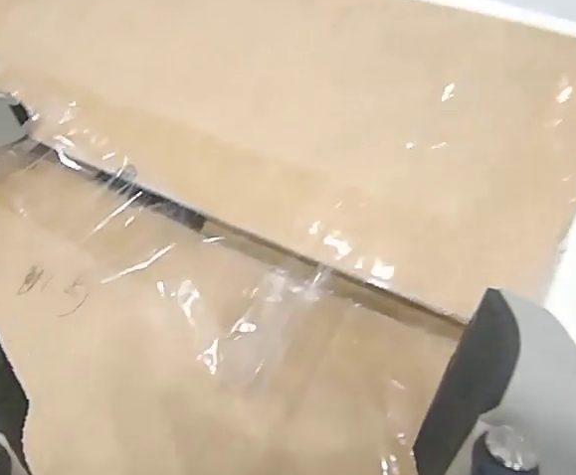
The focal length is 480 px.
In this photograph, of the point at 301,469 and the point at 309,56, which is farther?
the point at 309,56

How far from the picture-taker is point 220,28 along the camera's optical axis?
221mm

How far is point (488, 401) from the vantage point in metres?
0.083

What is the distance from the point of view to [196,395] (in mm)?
166

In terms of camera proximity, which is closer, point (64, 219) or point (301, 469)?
point (301, 469)

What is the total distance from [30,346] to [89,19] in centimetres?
16.3

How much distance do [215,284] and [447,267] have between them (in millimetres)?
82

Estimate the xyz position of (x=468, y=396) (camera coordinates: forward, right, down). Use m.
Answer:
(0.091, 0.033, 0.031)

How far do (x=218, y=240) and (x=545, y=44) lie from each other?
5.68 inches

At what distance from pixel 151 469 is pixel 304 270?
87mm

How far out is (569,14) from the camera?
1125 millimetres

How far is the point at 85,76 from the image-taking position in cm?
22.5

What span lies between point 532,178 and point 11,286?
20.5 centimetres

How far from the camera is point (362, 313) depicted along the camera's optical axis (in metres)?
0.167

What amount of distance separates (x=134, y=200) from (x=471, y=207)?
0.130 metres

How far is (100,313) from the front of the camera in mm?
183

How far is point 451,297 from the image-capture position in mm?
157

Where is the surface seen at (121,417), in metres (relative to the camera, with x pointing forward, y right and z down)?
(0.167, -0.062, 0.067)

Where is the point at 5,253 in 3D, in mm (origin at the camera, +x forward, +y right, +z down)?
(201, -125, 9)

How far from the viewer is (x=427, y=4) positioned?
20.5cm
